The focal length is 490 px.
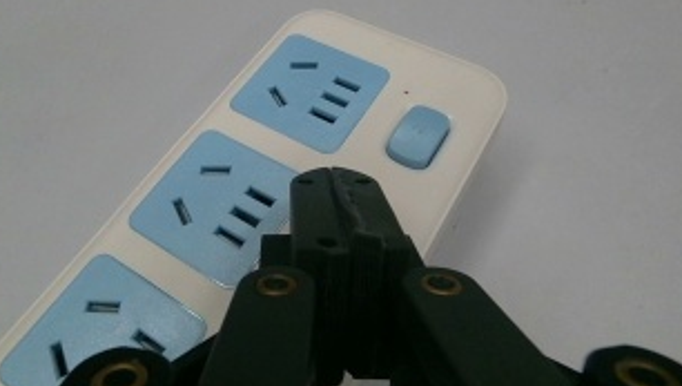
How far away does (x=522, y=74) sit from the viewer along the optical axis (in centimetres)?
17.7

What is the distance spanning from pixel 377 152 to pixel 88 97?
0.385 ft

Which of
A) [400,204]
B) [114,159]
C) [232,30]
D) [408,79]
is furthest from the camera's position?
[232,30]

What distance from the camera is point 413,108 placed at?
0.426 feet

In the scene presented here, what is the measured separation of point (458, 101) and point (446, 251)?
4.2cm

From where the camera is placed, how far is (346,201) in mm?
90

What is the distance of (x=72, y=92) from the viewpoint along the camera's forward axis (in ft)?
0.573

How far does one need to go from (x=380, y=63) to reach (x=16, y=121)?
133 millimetres

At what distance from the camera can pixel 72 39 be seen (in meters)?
0.189

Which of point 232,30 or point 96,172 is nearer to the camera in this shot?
point 96,172

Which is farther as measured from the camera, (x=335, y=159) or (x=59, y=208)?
(x=59, y=208)

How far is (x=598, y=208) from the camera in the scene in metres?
0.151

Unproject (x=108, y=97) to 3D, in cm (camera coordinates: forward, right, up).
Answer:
(17.3, -8.7, 3.6)

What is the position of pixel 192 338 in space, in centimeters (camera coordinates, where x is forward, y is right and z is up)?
(10.0, -3.2, -3.1)

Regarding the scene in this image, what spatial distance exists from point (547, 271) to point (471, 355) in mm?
91

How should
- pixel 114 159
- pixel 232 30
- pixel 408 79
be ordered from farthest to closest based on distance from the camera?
pixel 232 30, pixel 114 159, pixel 408 79

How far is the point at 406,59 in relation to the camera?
0.463ft

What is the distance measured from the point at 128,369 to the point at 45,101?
0.503 feet

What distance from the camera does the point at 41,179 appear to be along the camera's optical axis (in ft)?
0.508

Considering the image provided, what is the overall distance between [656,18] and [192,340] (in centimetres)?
19.9

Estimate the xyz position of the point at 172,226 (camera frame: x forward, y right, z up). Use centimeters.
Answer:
(11.3, -4.1, -0.8)

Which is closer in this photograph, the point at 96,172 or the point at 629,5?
the point at 96,172

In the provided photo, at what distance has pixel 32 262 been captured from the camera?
14.0 centimetres
